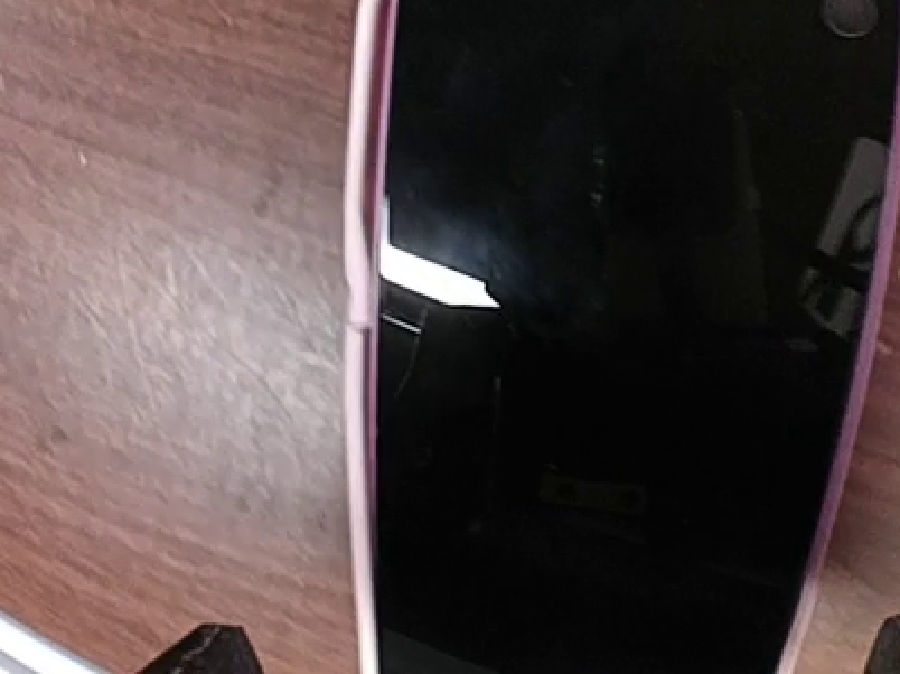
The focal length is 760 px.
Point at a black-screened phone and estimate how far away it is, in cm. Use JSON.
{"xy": [616, 325], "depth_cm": 10.3}
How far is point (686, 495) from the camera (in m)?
0.108
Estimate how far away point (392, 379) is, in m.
0.107
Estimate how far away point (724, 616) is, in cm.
11.1
